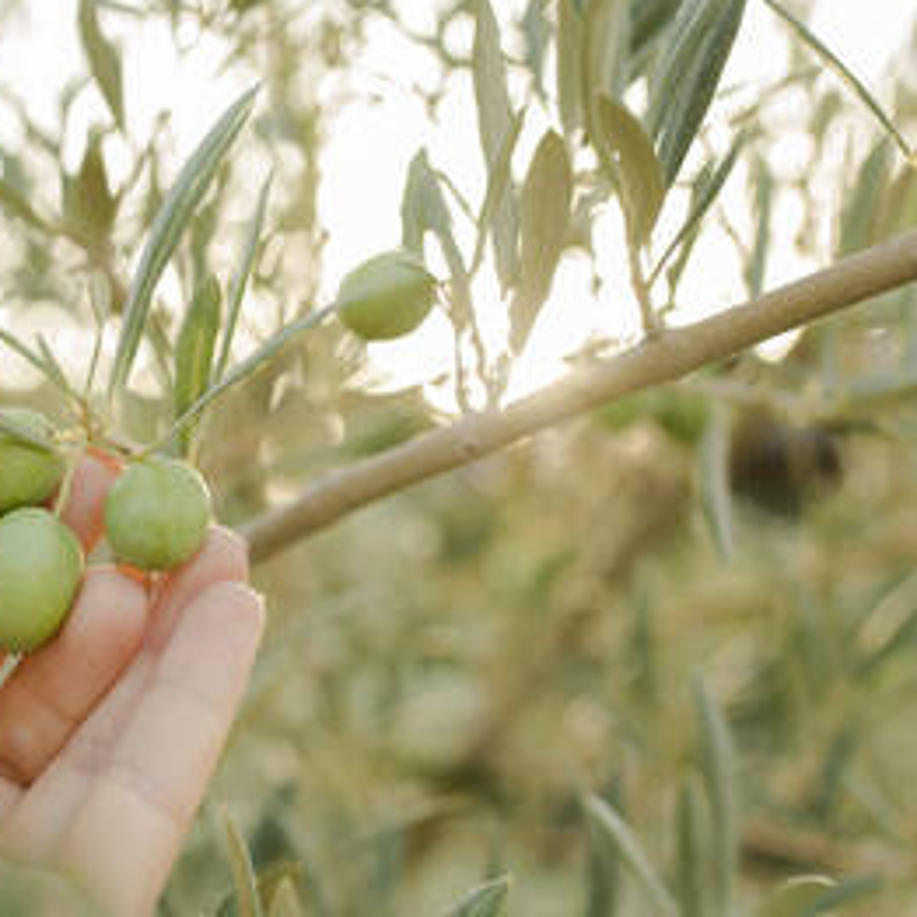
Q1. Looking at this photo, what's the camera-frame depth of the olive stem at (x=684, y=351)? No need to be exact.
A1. 10 in

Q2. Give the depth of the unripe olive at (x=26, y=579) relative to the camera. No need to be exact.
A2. 12 in

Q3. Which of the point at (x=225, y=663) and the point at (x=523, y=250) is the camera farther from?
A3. The point at (x=225, y=663)

